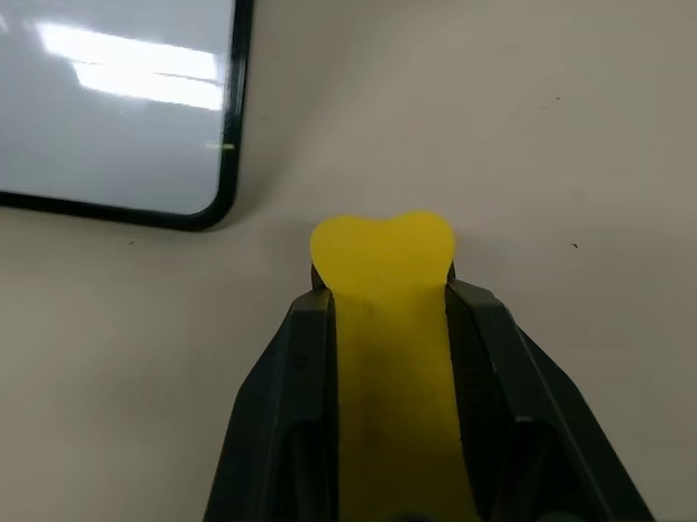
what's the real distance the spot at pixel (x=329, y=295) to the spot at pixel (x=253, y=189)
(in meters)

0.049 metres

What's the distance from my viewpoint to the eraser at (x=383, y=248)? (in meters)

0.097 metres

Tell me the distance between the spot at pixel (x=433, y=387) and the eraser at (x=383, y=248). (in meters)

0.031 metres

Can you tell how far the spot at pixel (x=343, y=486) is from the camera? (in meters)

0.078 metres

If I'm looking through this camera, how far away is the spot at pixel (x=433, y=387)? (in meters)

0.088 metres

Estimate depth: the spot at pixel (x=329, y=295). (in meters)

0.089 metres

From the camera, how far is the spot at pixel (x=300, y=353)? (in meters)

0.070 metres

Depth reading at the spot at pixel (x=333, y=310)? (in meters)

0.089 metres

